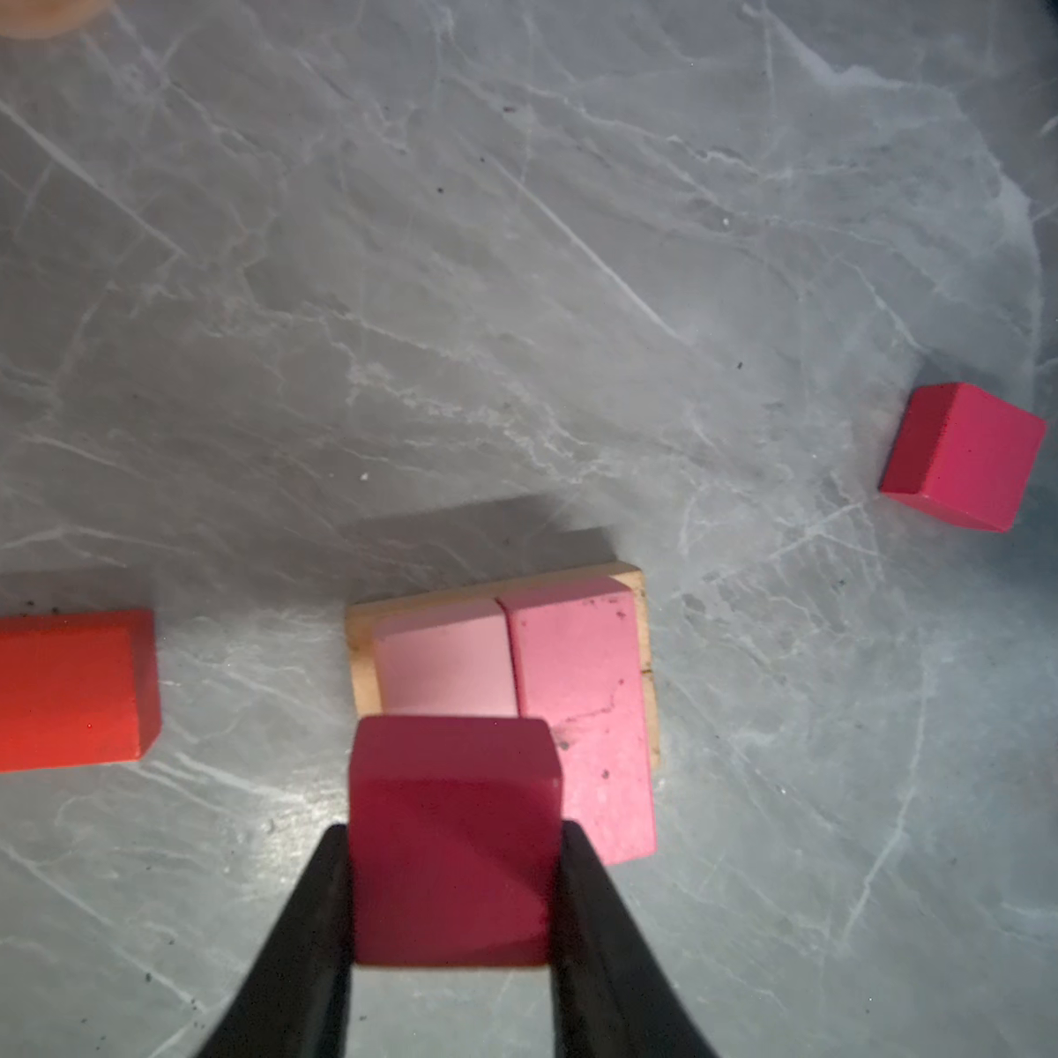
Operator: Judging from the image, how far is the magenta cube at pixel column 453, row 778 from the pink bricks at pixel column 581, row 677? Answer in a sentence.
Robot: The vector from the magenta cube to the pink bricks has a length of 6.0 cm.
Operator: How wide does the magenta cube measure? Tell me briefly.
Robot: In reality, the magenta cube is 2.9 cm wide.
Operator: How far is the pink bricks from where the picture was taken? Answer in a sentence.
Robot: The estimated depth of the pink bricks from the camera is 13.3 cm.
Operator: Looking at this photo, what's the depth of the magenta cube? Answer in a sentence.
Robot: Measured from the camera, the magenta cube is 8.1 cm away.
